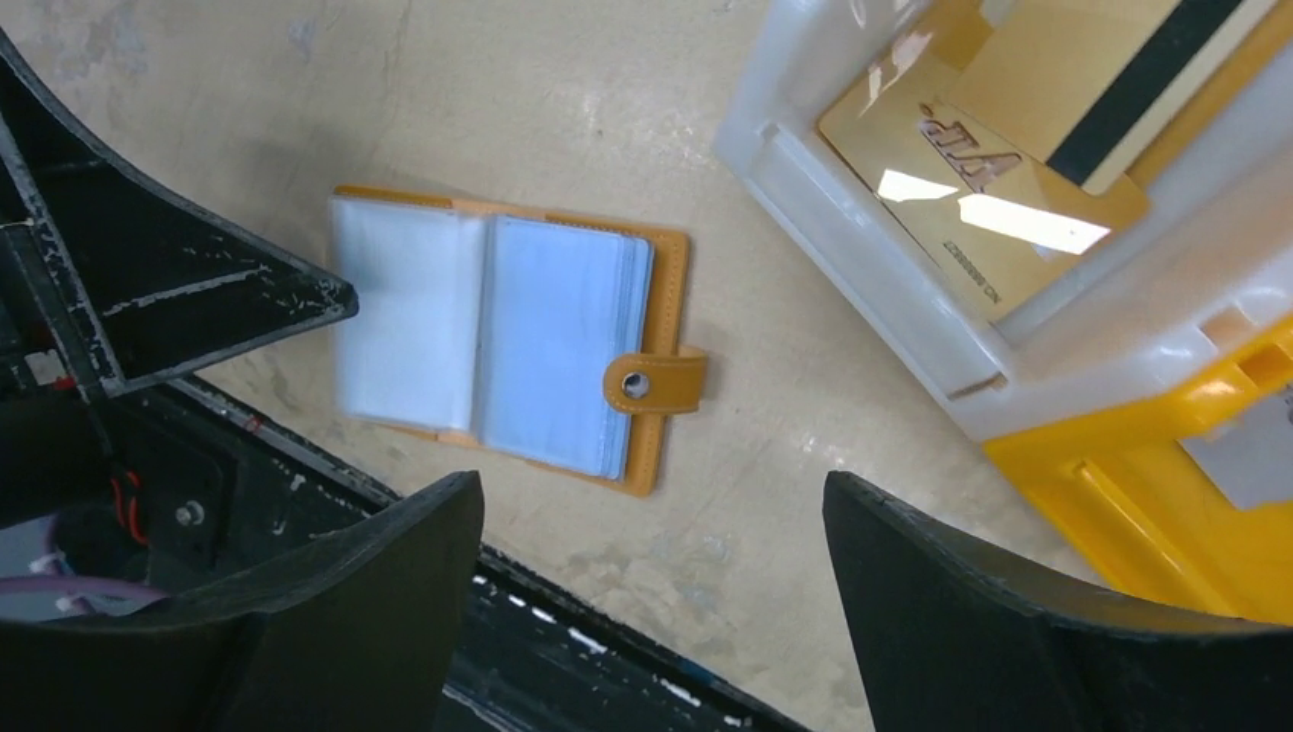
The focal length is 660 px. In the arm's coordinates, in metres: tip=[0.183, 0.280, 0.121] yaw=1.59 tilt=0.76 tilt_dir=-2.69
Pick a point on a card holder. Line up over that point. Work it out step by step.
Card holder: at (653, 380)
Where the gripper would land: (758, 409)
Gap right in the image ≈ -0.030 m
Gap up in the image ≈ 0.014 m
Image right, in the arm's axes = (cos(yaw), sin(yaw)) = (cos(1.59), sin(1.59)) = (-0.019, 1.000)
Image up, in the arm's axes = (-sin(yaw), cos(yaw)) = (-1.000, -0.019)
Move = gap right · image right + gap up · image up = -0.030 · (-0.019, 1.000) + 0.014 · (-1.000, -0.019) = (-0.013, -0.030) m
Target = tip + move = (0.183, 0.280) + (-0.013, -0.030) = (0.170, 0.250) m
Distance to move = √((-0.013)² + (-0.030)²) = 0.033 m
Lined up before moving (within 0.02 m)? 0.033 ≥ 0.02, so no
